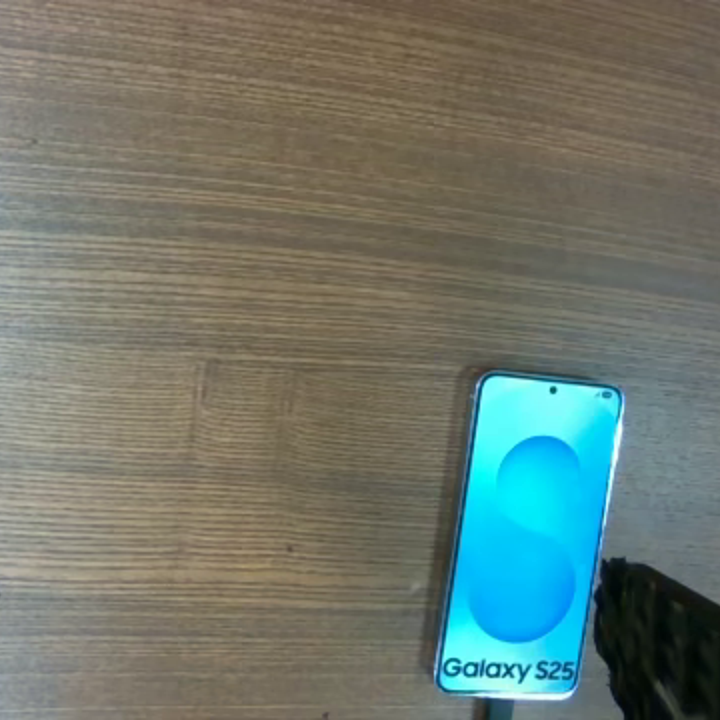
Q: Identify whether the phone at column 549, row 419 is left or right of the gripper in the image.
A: right
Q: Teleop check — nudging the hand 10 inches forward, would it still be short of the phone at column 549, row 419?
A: Nope.
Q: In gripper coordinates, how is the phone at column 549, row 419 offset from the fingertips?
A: 4.2 inches to the right; 3.0 inches down; 6.9 inches forward.
